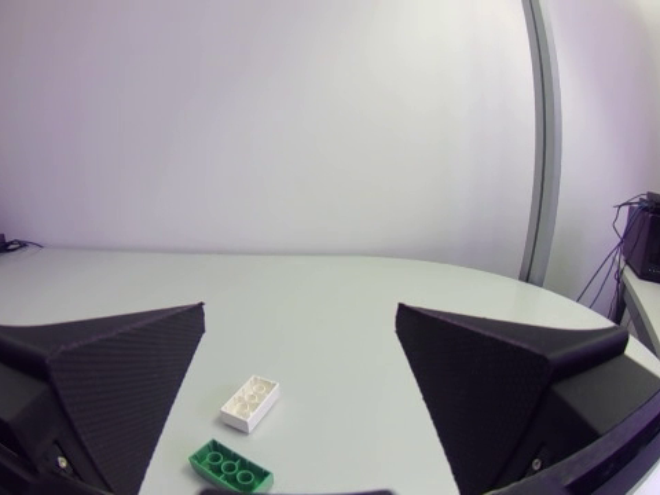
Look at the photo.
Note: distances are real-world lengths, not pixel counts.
Between the point at column 343, row 202 and the point at column 167, row 173, how far is it?
18.3 inches
Which is the more faraway one, the white brick located at column 250, row 403 or the point at column 343, row 202?
The point at column 343, row 202
If I'm looking through this camera, how far away is the point at column 167, row 173?
28.3 inches
Depth estimate for the point at column 490, row 279, please.
25.8 inches
